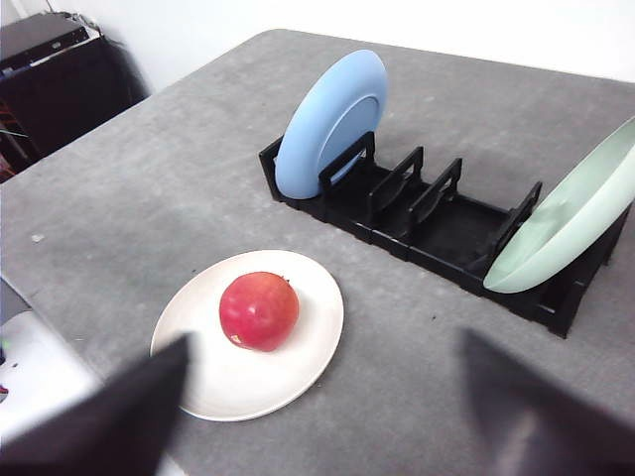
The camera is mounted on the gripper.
Operator: Depth to pixel (292, 42), please. In cm, please.
Robot: 102.8
Operator: Pixel (38, 173) from pixel (419, 211), distance in cm?
Robot: 68.4
Operator: Pixel (187, 240) or pixel (419, 211): which one is nearer the camera?
Robot: pixel (419, 211)
